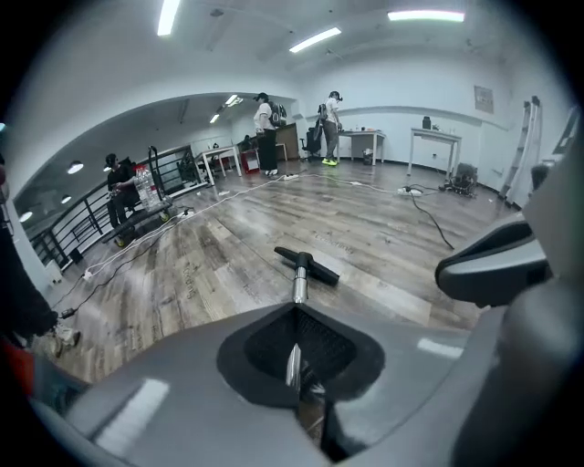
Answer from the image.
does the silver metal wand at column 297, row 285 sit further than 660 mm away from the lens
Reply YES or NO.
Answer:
NO
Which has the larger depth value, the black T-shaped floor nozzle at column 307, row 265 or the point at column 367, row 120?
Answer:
the point at column 367, row 120
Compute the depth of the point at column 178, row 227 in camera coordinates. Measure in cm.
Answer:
103.3 cm
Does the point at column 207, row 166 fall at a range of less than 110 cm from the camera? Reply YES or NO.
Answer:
NO
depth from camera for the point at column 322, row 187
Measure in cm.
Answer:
140.8 cm
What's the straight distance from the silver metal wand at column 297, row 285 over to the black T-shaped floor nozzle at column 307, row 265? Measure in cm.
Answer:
8.9 cm
